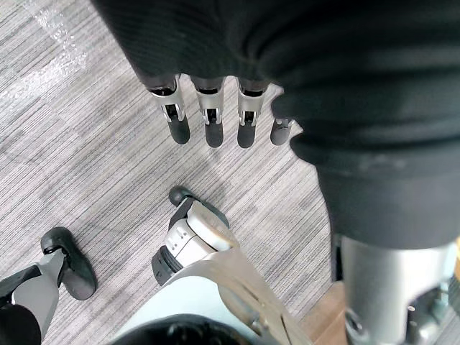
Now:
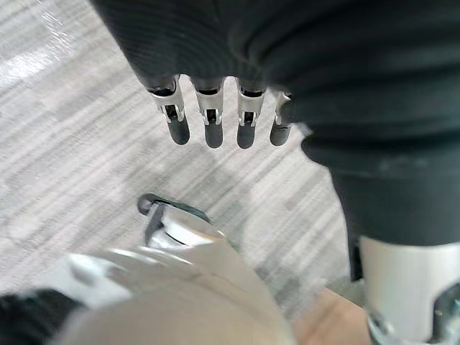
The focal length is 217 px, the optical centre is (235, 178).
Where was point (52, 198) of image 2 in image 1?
[83, 208]
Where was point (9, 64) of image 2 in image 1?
[24, 81]
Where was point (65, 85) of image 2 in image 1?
[81, 100]
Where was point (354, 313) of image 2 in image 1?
hidden
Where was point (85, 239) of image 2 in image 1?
[115, 243]
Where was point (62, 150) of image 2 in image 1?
[86, 164]
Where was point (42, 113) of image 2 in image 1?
[63, 129]
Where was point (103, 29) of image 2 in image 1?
[111, 37]
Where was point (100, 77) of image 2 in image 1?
[113, 89]
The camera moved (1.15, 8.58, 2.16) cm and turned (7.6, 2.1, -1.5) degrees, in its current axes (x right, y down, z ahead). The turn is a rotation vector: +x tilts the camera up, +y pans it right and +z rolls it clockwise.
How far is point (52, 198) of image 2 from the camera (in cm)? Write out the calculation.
Same point in image 1: (83, 208)
Lens distortion: small
Without the rotation = (83, 208) rotated by (-7.6, -2.1, 1.5) degrees = (65, 235)
Parallax in y = 235 - 198 = 37 px
Pixels from centre = 235 - 178 = 57 px
Depth = (focal length · move down - pixels from centre · move ahead) / parallax = (217 · 8.58 - 57 · 2.16) / 37 = (1861.86 - 123.12) / 37 = 1738.74 / 37 = 47.0 cm
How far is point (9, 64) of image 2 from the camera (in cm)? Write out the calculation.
Same point in image 1: (24, 81)
Lens distortion: small
Without the rotation = (24, 81) rotated by (-7.6, -2.1, 1.5) degrees = (22, 106)
Parallax in y = 106 - 64 = 42 px
Pixels from centre = 106 - 178 = -72 px
Depth = (focal length · move down - pixels from centre · move ahead) / parallax = (217 · 8.58 - (-72) · 2.16) / 42 = (1861.86 - (-155.52)) / 42 = 2017.38 / 42 = 48.0 cm
